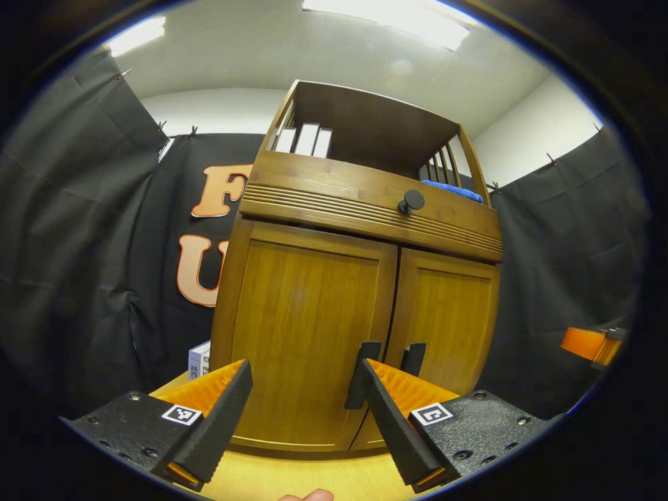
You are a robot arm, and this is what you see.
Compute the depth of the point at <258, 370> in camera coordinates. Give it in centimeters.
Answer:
The camera is 28.2 centimeters from the point at <258, 370>.
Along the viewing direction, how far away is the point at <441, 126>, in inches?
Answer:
The camera is 24.3 inches from the point at <441, 126>.
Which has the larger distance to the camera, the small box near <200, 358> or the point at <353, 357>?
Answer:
The small box near <200, 358>, by depth.
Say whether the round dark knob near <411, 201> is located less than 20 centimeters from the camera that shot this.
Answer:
No.
